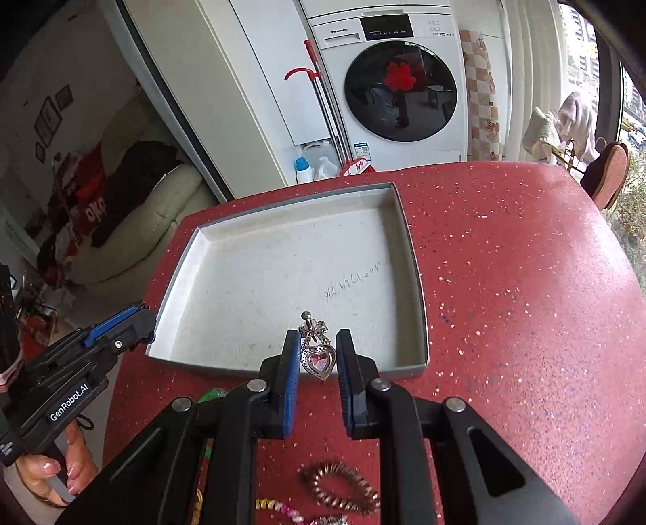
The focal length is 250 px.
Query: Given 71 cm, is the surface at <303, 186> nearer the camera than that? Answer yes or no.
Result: Yes.
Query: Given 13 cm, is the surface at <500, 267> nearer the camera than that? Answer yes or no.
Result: No.
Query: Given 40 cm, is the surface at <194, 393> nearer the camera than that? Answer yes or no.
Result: Yes.
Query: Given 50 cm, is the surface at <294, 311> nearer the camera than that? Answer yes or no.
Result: Yes.
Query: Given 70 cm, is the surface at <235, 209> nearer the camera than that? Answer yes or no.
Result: Yes.
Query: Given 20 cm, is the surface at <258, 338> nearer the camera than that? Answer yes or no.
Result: No.
